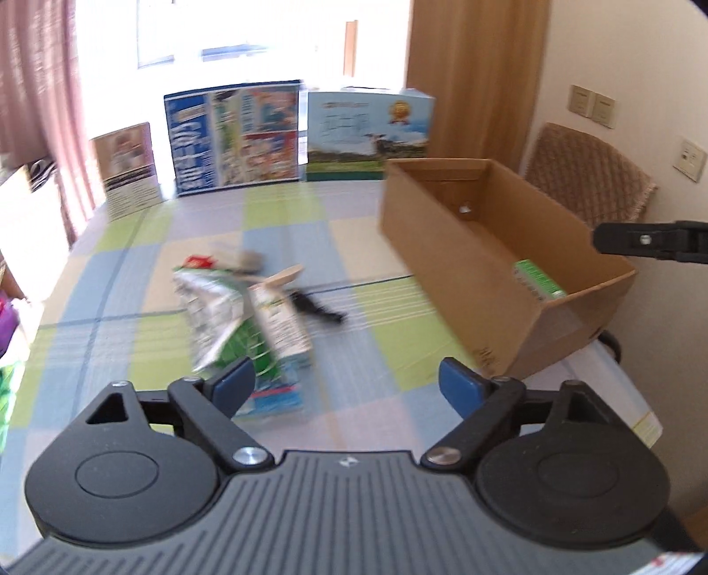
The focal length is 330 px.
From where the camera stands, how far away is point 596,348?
364 mm

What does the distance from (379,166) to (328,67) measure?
690 millimetres

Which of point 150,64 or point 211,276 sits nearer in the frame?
point 211,276

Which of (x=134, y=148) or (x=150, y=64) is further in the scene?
(x=150, y=64)

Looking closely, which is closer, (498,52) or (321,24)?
(498,52)

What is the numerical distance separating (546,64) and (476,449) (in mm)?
1171

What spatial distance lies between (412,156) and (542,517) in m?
0.74

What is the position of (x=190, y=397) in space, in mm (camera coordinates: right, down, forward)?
(-45, 34, 83)

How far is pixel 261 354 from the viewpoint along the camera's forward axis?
0.936ft

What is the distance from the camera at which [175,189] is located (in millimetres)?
615

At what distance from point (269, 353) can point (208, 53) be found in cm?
175.0

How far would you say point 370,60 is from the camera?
2.777ft

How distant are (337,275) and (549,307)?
0.958ft

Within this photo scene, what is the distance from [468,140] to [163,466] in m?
1.02

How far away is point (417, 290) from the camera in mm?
450

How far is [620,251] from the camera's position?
0.16 meters

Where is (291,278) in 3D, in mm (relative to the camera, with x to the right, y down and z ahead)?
(-67, -4, 388)

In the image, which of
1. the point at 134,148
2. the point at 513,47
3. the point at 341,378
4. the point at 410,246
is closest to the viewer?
the point at 341,378

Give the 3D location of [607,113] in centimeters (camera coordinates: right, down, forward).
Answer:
(71.6, -46.5, 60.7)

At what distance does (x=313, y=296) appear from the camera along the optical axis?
430 millimetres

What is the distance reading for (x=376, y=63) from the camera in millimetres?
814

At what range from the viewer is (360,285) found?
45.0 centimetres

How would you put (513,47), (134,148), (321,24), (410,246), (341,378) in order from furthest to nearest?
(321,24), (513,47), (134,148), (410,246), (341,378)
